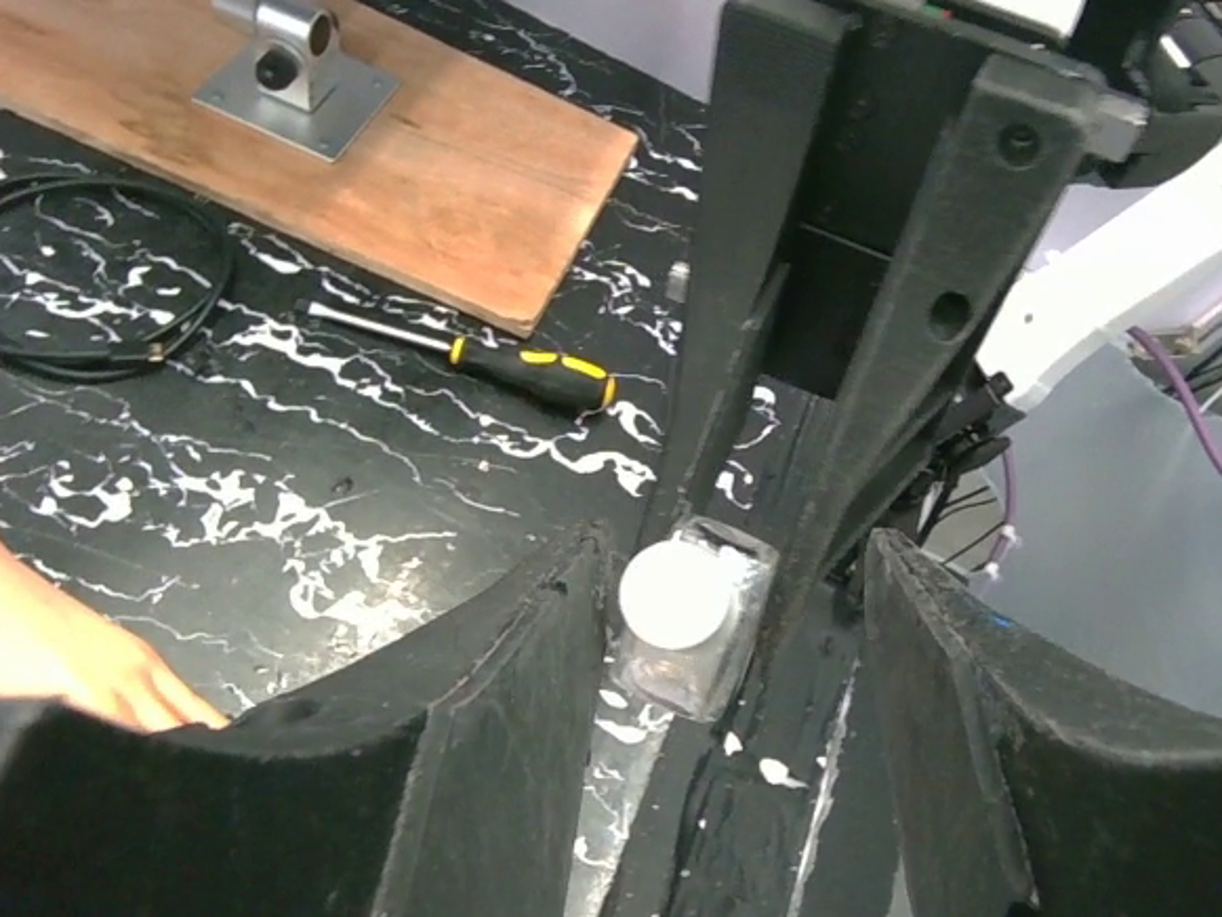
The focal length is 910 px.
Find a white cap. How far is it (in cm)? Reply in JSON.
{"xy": [680, 577], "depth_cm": 13.2}
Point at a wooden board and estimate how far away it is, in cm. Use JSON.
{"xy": [66, 24], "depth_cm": 59.9}
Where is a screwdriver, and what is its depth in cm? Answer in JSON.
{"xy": [556, 377], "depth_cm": 57.5}
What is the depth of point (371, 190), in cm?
61.6
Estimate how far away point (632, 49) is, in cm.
78.4
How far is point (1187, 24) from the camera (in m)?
0.275
